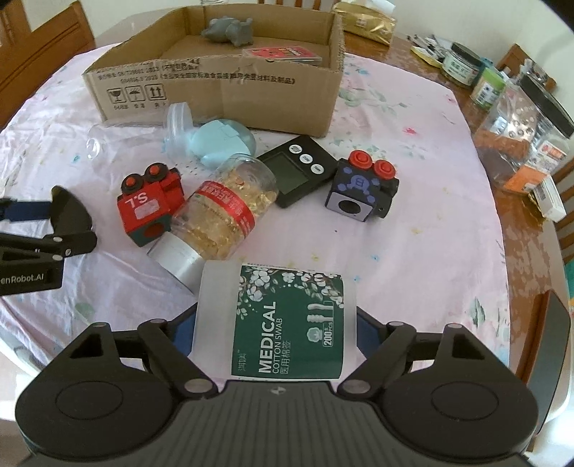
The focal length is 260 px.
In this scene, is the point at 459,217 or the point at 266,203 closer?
the point at 266,203

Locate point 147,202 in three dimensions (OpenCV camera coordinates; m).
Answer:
(-0.090, -0.030, 0.168)

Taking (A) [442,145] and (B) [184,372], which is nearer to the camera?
(B) [184,372]

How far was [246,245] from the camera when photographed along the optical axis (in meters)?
0.189

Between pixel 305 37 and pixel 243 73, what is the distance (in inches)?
9.78

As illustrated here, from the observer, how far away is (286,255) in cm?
18.8

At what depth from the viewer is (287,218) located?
20.1cm

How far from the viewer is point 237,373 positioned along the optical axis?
0.106m

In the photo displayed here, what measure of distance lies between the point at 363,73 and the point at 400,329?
0.369m

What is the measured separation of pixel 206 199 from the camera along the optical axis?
0.496 ft

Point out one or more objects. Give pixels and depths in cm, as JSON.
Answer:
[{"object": "frosted white cotton swab tub", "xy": [276, 319], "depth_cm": 11.7}, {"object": "flat red card pack", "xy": [283, 54], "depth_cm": 26.5}]

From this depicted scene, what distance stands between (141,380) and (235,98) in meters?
0.218

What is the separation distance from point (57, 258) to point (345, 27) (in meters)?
0.589

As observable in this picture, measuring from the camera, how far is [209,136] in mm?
206

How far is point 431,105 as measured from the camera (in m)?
0.298

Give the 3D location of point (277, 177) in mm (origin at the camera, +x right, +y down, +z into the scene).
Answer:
(0, -55, 208)

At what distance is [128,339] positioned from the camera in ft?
0.249

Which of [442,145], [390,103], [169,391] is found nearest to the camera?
[169,391]
